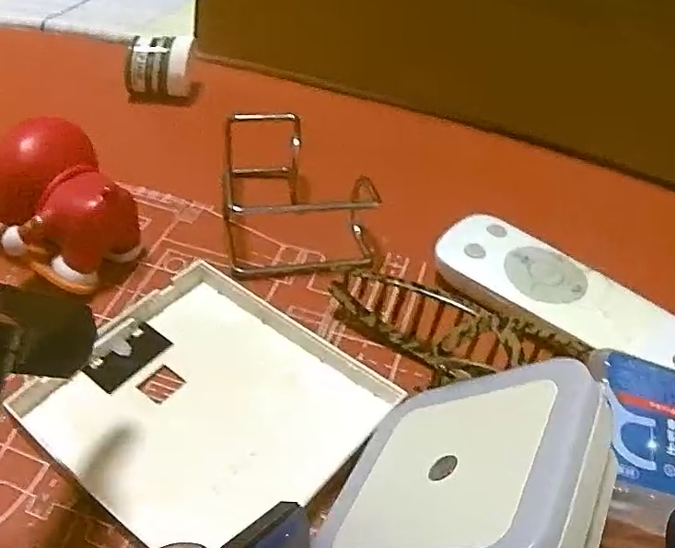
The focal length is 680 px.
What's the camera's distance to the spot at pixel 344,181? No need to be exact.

The camera is separated from the spot at pixel 344,181 by 30 cm.

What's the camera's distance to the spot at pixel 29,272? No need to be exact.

The camera is separated from the spot at pixel 29,272 by 24 cm.

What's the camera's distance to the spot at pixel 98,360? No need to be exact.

The camera is separated from the spot at pixel 98,360 by 21 cm.

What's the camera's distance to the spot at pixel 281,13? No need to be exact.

The camera is separated from the spot at pixel 281,13 by 35 cm.

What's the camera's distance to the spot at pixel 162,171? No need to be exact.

The camera is separated from the spot at pixel 162,171 by 29 cm.

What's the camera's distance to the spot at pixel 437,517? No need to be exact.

The camera is separated from the spot at pixel 437,517 by 12 cm.

